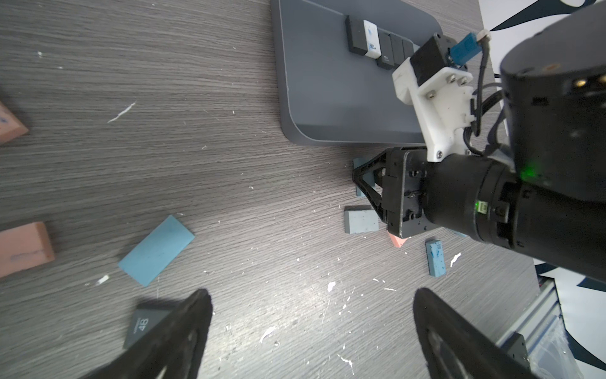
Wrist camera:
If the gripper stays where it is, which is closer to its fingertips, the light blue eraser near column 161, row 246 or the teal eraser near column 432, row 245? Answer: light blue eraser
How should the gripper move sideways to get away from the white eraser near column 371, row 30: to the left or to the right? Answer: left
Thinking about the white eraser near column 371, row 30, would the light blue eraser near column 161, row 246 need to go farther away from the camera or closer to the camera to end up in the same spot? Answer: farther
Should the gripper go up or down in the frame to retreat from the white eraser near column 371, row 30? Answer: down
